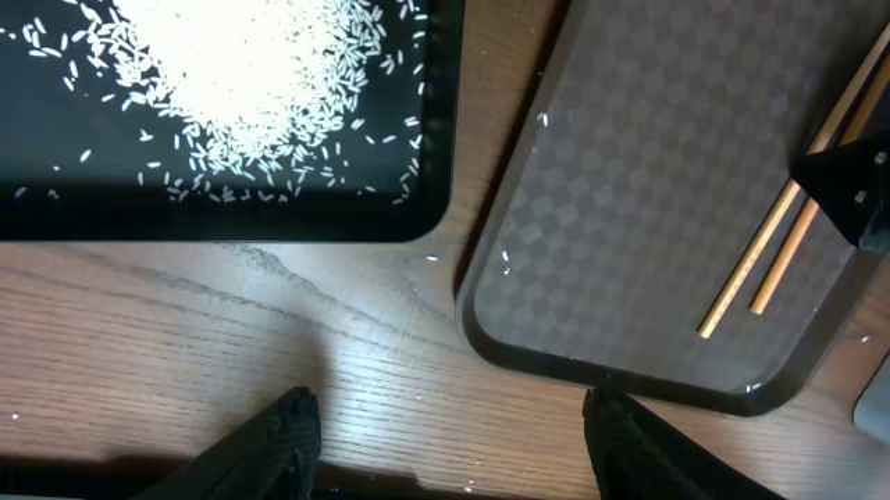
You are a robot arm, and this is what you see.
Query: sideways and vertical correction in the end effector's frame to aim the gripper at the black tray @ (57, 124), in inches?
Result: 7.1 in to the left, then 1.3 in up
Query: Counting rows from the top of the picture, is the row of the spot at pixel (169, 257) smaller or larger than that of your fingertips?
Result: smaller
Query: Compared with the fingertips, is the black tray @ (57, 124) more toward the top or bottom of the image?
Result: top
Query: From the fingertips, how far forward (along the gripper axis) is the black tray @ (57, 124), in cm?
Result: 13.9 cm
